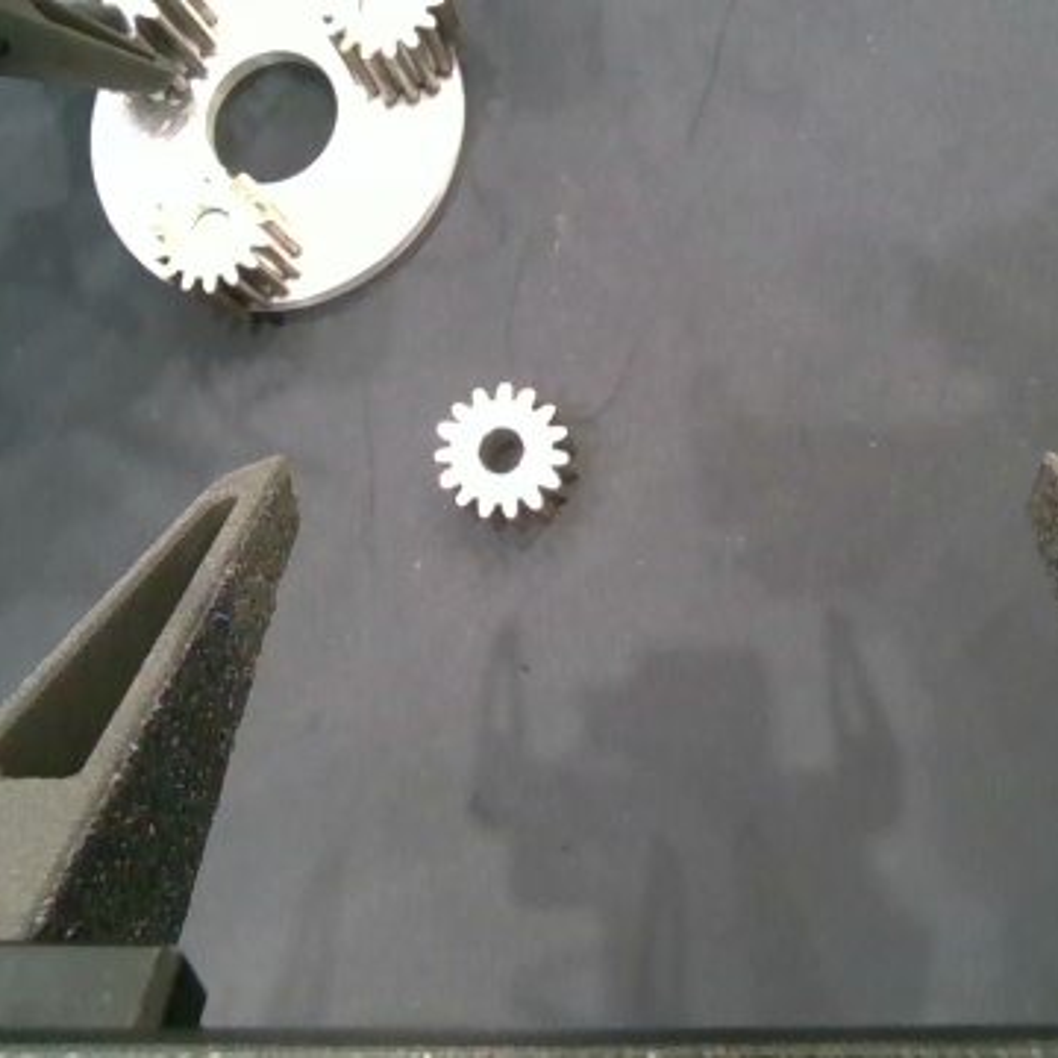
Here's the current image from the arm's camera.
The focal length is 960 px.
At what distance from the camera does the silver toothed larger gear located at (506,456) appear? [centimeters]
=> 30.3 centimeters
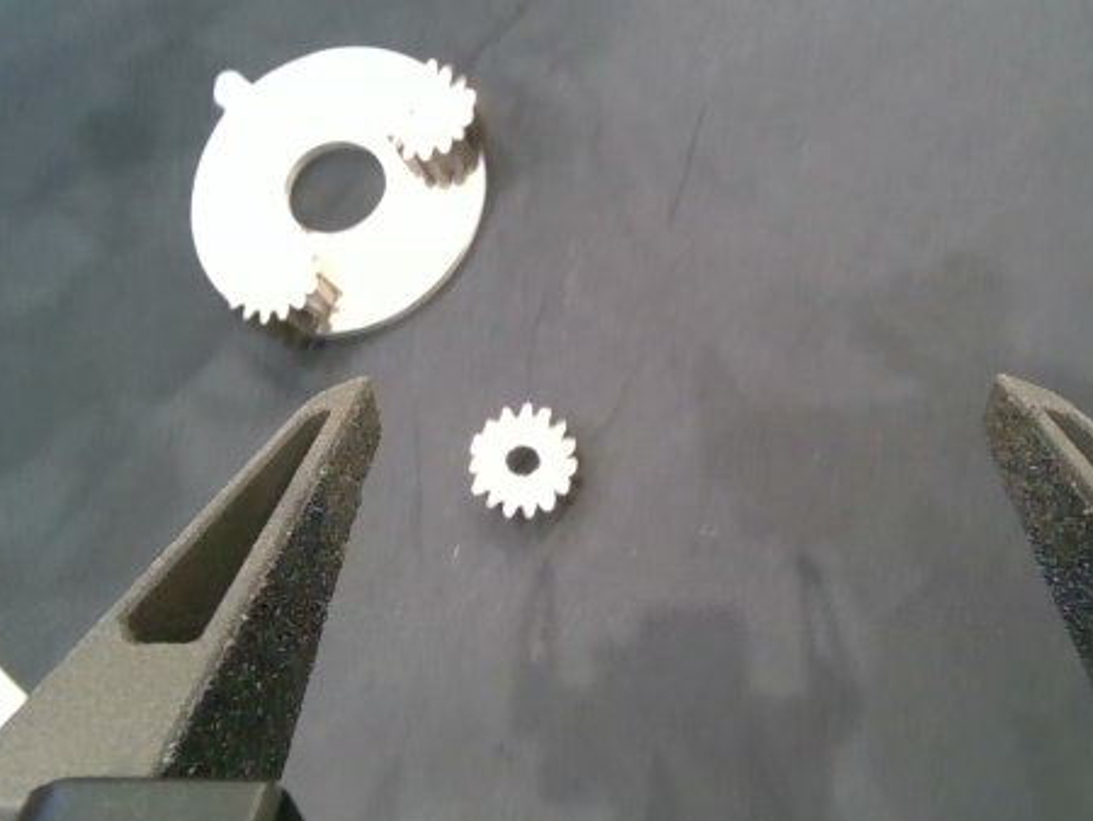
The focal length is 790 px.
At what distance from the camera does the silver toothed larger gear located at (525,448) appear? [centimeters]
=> 30.8 centimeters
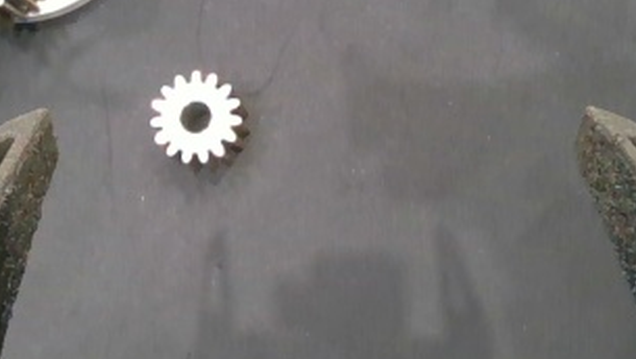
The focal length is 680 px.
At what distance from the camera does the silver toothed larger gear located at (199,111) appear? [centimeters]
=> 31.1 centimeters
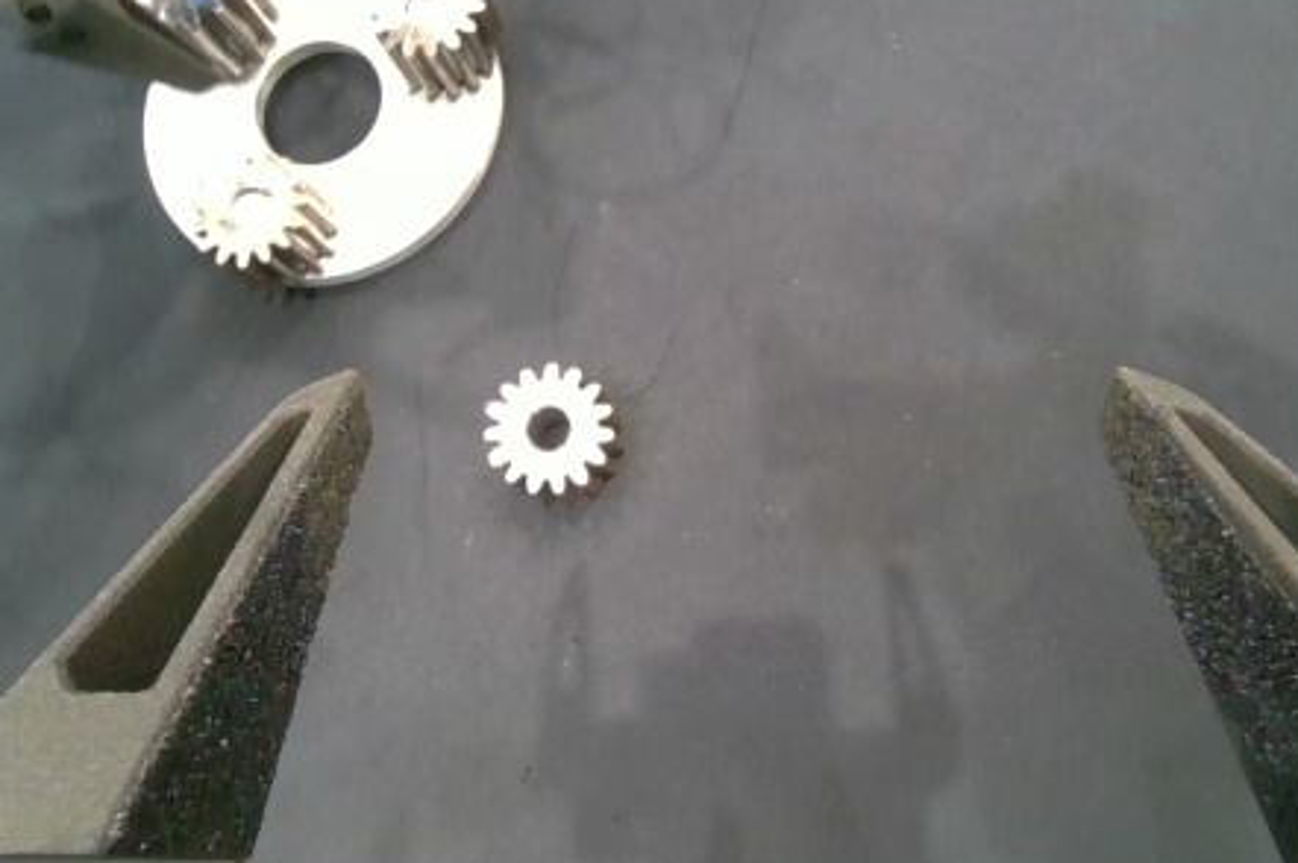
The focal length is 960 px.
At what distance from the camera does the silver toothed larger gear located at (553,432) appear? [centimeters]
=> 31.3 centimeters
